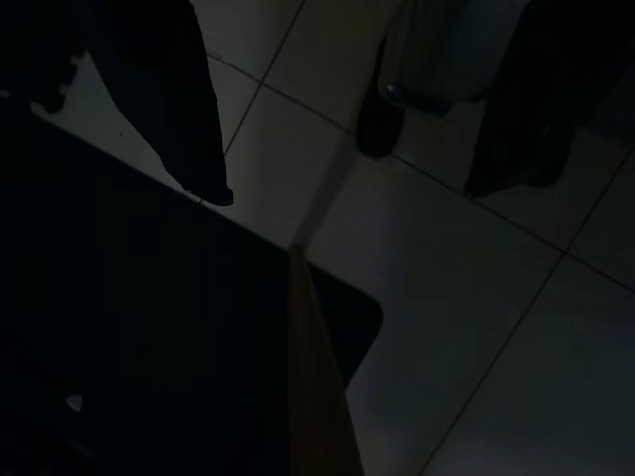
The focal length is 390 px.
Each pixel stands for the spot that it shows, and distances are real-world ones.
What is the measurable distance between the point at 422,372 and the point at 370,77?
0.518 meters

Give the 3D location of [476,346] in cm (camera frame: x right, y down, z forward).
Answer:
(28.2, 18.2, 68.7)

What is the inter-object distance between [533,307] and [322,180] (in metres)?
0.420

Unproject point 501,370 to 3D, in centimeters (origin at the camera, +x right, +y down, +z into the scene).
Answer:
(32.8, 22.5, 68.9)

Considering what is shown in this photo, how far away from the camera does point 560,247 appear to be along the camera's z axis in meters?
0.646

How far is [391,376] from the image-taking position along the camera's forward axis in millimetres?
709

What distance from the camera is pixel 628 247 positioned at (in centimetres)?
63.3

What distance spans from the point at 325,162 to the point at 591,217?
445 mm

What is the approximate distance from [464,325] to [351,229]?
0.261 m

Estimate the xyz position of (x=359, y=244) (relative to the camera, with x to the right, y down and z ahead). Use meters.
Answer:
(0.074, 0.001, 0.677)

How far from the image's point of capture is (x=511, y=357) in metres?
0.684

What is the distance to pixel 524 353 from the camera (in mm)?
680

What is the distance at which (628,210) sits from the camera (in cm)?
62.5

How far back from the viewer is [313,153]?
66.4 cm

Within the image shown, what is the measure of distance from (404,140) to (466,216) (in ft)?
0.540

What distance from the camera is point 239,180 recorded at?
68.2cm

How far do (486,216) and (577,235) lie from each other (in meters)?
0.151

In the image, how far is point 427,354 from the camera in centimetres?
69.8
